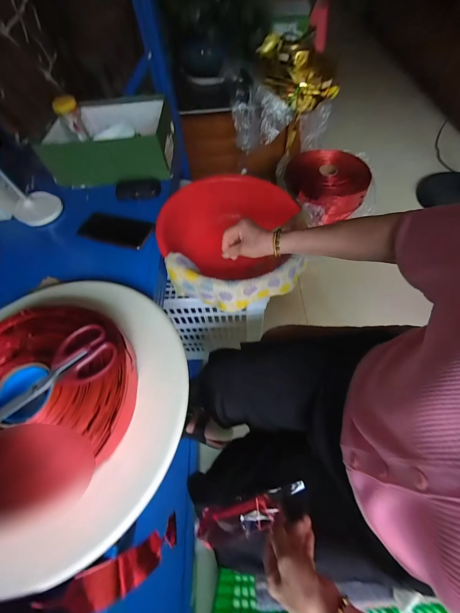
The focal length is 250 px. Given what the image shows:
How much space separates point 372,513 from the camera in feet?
0.962

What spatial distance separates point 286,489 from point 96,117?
3.189 ft

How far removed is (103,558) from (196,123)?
5.149 feet

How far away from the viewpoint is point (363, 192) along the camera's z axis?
105.4 cm

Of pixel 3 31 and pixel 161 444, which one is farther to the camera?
pixel 3 31

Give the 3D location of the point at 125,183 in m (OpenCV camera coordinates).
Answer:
(-0.254, -0.298, 0.604)

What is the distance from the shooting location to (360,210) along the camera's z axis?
3.599 ft

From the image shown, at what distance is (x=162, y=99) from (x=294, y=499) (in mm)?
939

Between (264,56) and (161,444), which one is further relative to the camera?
(264,56)

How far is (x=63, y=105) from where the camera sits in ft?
2.131

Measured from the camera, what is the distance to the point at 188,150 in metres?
1.422

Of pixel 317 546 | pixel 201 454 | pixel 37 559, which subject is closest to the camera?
pixel 37 559

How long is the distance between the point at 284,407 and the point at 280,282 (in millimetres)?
238

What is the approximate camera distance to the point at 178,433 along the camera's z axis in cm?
34.6

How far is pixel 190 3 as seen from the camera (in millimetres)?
1044

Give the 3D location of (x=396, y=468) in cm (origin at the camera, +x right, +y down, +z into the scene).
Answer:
(15.2, 14.8, 22.8)

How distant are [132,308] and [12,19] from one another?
1.510 metres

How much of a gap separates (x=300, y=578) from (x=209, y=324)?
51.2cm

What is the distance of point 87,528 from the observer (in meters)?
0.298

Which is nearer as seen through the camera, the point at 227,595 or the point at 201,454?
the point at 227,595

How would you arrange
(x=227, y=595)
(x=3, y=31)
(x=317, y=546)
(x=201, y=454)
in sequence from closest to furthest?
(x=317, y=546) → (x=227, y=595) → (x=201, y=454) → (x=3, y=31)

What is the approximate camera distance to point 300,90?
3.552 feet

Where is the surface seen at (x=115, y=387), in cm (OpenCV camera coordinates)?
(-15.1, 10.8, 33.0)
